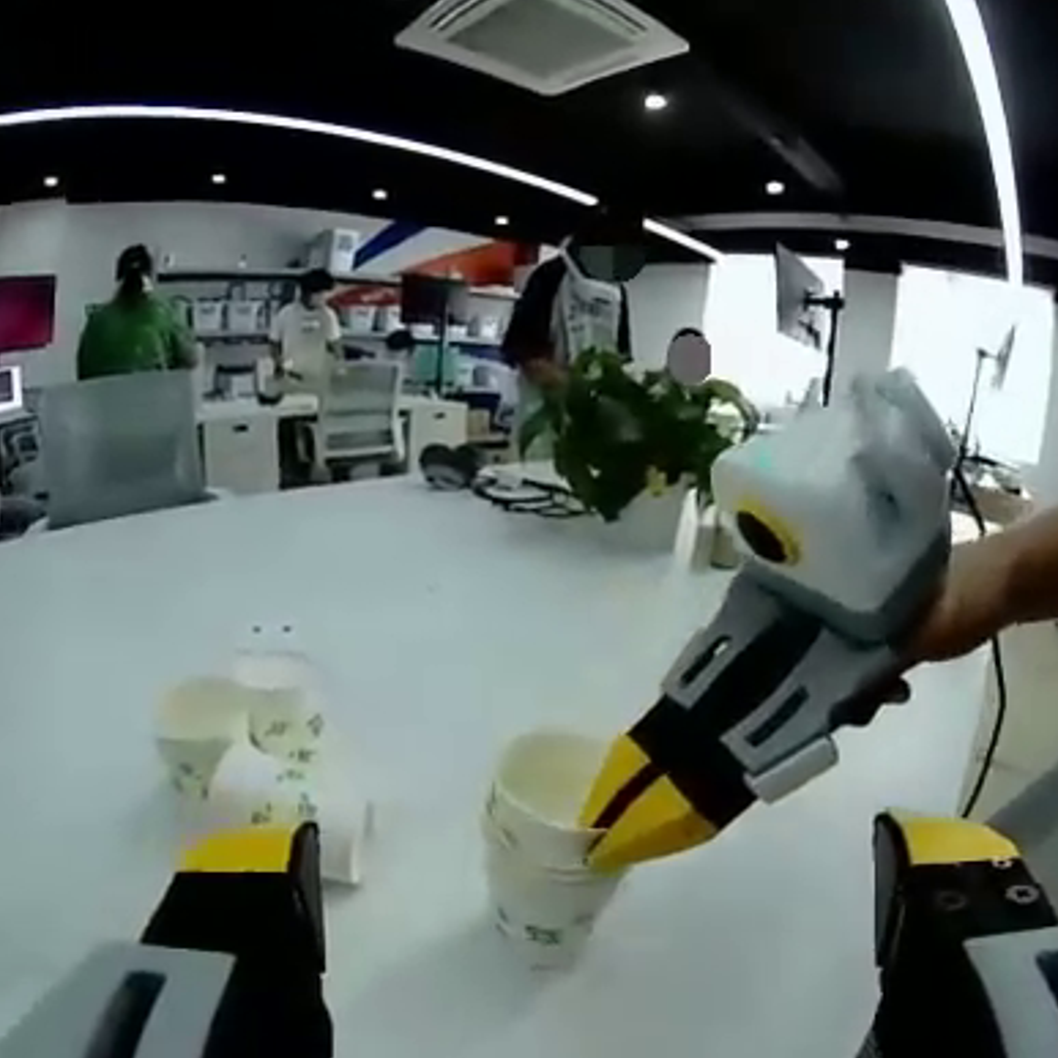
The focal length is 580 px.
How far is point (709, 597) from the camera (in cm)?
75.3
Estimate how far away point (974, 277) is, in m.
4.287
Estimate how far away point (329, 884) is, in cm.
26.7
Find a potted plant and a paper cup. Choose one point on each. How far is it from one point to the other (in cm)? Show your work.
Potted plant: at (638, 438), depth ≈ 79.2 cm
Paper cup: at (200, 717), depth ≈ 26.9 cm
Offset across the image ≈ 38.5 cm
Depth offset = 79.2 - 26.9 = 52.3 cm
Distance = √(offset across the image² + depth offset²) = √(38.5² + 52.3²) = 64.9 cm
